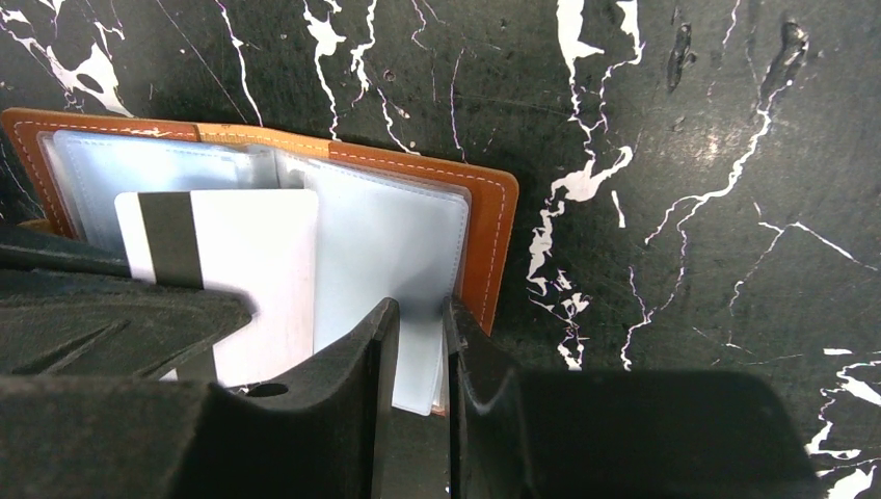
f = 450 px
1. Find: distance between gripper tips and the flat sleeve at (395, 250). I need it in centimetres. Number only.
2.1
